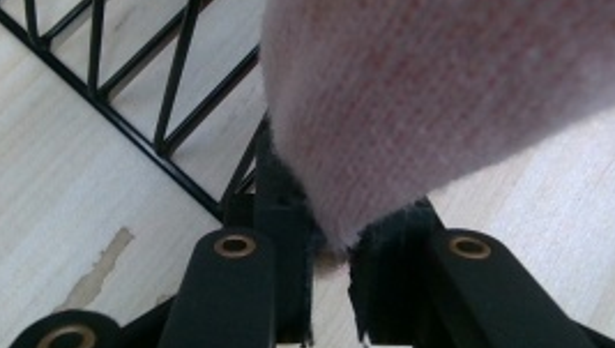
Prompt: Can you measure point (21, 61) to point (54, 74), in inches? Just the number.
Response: 0.6

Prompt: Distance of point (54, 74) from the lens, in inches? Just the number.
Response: 7.3

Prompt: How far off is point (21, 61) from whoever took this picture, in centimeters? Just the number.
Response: 18.4

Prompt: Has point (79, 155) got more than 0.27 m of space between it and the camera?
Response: No

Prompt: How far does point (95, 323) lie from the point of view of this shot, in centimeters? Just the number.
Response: 6.0

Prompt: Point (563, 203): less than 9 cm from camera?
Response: No

